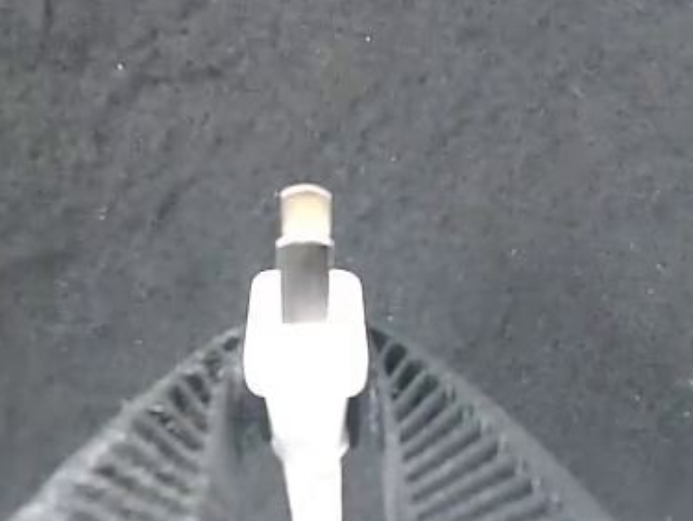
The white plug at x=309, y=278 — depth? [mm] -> roughly 113 millimetres
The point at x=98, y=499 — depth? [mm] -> roughly 90 millimetres
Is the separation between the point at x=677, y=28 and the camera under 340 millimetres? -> yes
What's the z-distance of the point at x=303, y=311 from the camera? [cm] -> roughly 11.5 centimetres
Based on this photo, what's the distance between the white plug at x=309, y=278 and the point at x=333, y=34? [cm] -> roughly 10.1 centimetres
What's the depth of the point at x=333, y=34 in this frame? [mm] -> roughly 197 millimetres
